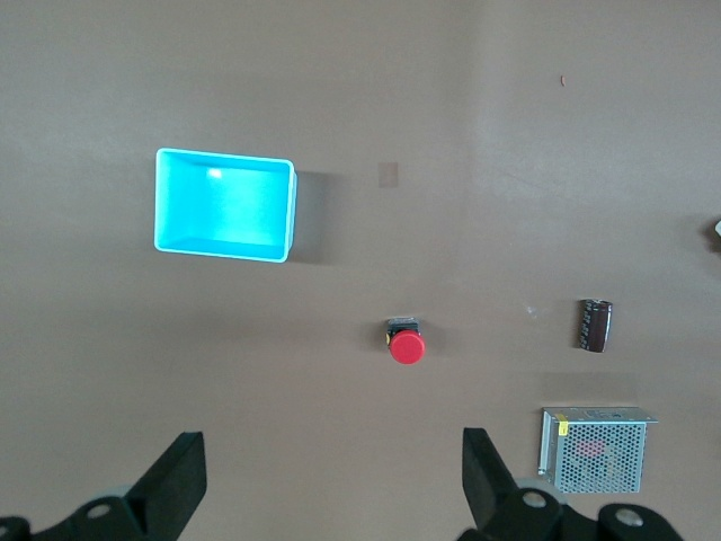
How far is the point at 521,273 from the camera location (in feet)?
1.788

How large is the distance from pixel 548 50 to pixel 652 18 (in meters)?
0.123

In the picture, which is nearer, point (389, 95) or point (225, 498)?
point (389, 95)

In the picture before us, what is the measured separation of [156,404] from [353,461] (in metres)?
0.272

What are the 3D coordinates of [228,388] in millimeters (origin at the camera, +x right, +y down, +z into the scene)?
(-177, 147, 568)

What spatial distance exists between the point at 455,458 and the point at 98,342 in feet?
1.616

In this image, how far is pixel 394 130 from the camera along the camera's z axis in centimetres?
51.8

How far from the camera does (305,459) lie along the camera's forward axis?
58.4 centimetres

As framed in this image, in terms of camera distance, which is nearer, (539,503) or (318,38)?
(539,503)

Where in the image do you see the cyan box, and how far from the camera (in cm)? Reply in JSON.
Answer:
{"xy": [223, 206], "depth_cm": 53.1}

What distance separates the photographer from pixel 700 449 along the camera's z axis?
58.2 centimetres

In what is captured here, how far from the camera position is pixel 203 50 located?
1.652 feet

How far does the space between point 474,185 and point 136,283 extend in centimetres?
43.7

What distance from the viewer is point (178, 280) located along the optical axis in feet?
1.791

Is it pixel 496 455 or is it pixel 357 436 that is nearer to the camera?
pixel 496 455

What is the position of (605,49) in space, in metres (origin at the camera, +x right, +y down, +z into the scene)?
(0.281, -0.264, 0.504)

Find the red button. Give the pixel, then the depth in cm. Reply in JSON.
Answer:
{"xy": [406, 344], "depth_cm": 48.2}

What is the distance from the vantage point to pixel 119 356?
0.562 metres

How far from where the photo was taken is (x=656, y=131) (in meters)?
0.518
